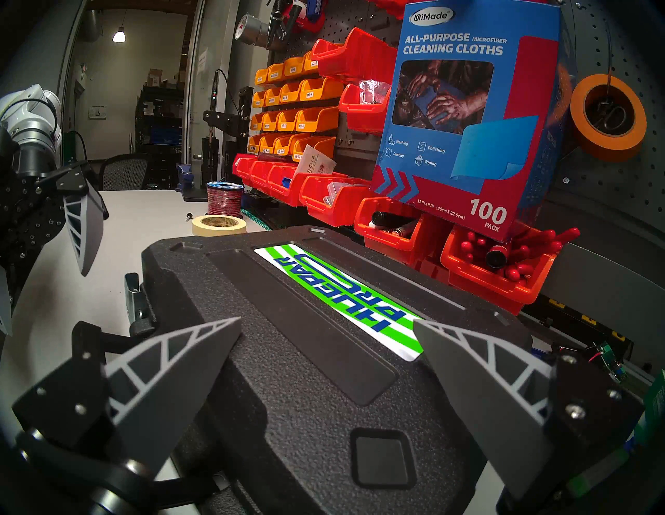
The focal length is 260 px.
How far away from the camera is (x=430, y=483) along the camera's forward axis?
0.211ft

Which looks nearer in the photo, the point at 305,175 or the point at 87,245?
the point at 87,245

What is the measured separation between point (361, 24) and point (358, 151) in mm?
318

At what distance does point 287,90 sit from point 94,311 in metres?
0.687

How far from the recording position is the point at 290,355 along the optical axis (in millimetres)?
106

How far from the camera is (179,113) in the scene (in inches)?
140.30

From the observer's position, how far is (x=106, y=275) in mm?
320

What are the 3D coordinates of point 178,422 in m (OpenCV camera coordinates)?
(-0.046, 0.051, 0.068)

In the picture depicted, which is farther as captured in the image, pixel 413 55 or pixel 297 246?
pixel 413 55

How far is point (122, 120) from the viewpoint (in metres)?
3.528

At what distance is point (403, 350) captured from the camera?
0.118m

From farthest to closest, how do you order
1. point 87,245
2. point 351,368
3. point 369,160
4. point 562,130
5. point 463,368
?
point 369,160, point 562,130, point 87,245, point 351,368, point 463,368

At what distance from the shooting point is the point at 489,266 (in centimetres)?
23.2

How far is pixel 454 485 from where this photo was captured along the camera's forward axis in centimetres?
6.4

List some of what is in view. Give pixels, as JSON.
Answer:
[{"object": "masking tape roll", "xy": [218, 224]}]

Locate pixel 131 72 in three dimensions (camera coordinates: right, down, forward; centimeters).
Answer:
(-325.3, -302.5, 331.3)

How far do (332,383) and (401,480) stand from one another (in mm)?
41

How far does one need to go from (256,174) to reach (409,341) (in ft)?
1.999
